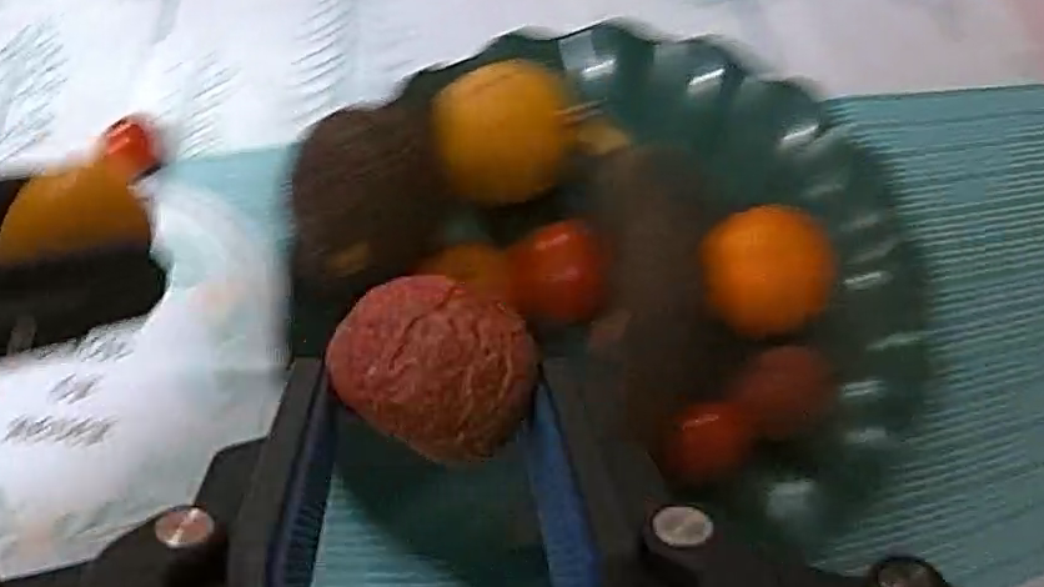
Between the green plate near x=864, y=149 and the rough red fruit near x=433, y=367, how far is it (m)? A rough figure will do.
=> 0.24 m.
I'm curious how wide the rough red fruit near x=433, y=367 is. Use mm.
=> 32 mm.
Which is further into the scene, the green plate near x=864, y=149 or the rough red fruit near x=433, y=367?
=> The green plate.
